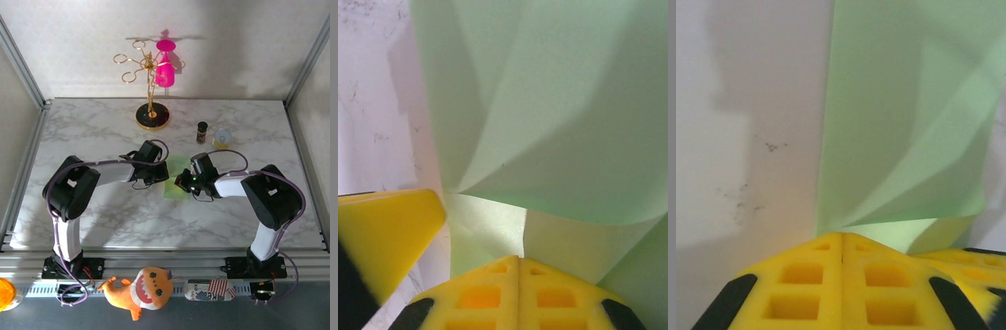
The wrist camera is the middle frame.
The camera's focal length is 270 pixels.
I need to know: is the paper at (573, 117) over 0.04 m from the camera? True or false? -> True
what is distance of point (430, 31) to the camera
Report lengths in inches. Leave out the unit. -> 4.3
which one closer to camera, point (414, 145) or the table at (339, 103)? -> point (414, 145)
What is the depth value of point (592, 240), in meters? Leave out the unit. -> 0.070
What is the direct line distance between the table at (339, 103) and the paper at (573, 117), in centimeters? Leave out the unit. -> 21.0
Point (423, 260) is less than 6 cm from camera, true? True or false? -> False
